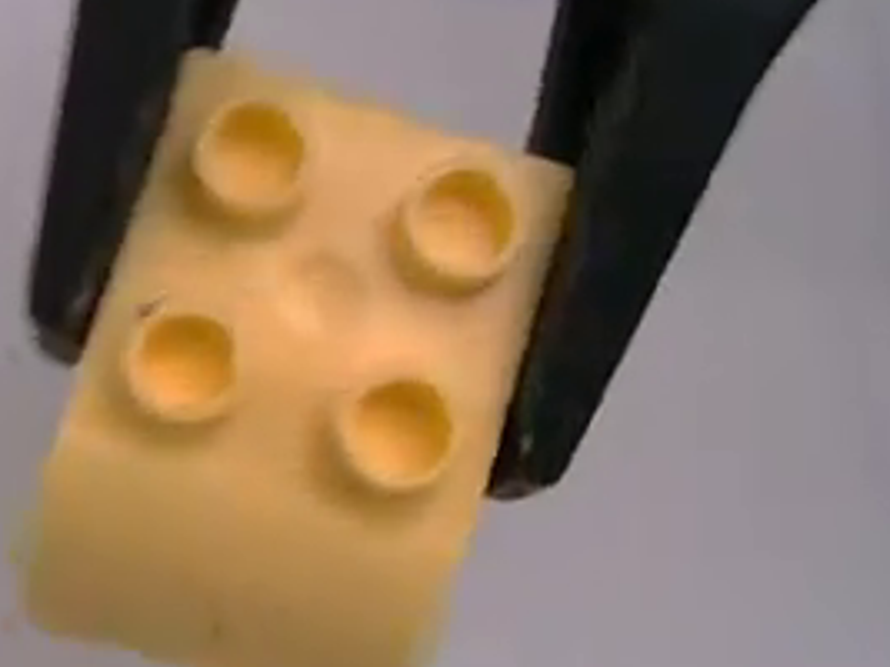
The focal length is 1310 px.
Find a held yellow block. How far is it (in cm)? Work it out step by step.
Location: (281, 385)
Opposite edges: (95, 326), (492, 461)
Size in the image = √((492 - 95)² + (461 - 326)²) = 419 px
Real size ≈ 3.0 cm
Depth = focal length × real size / size in the image = 1310 × 3.0 / 419 = 9.4 cm
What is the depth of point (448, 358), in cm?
9.5
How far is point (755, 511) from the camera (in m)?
0.347
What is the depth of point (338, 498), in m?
0.094
